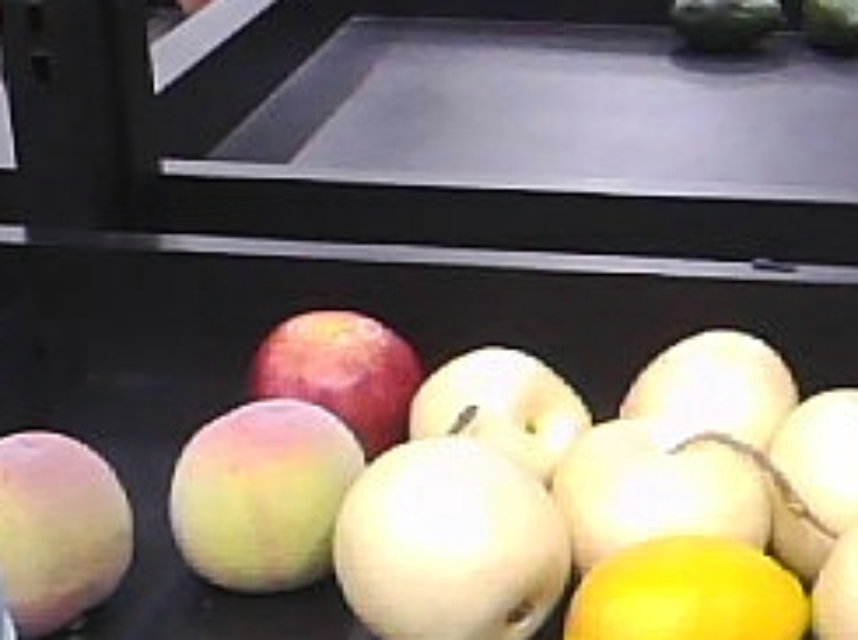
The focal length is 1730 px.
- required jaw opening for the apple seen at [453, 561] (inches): 3.3
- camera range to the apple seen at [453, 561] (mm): 600
